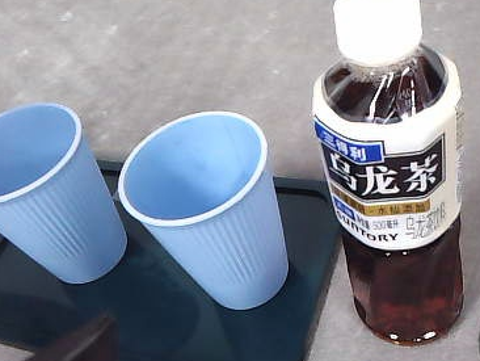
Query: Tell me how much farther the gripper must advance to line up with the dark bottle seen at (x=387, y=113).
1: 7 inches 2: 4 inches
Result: 2
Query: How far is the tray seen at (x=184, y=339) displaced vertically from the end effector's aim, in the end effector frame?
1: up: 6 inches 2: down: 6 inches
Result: 2
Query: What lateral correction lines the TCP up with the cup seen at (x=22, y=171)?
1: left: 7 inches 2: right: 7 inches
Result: 1
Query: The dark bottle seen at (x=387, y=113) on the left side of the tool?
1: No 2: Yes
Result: 1
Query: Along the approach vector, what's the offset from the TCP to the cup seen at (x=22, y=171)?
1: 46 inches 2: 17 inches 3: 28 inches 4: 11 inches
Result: 4
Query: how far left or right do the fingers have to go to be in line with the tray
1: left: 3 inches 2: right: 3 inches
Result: 1
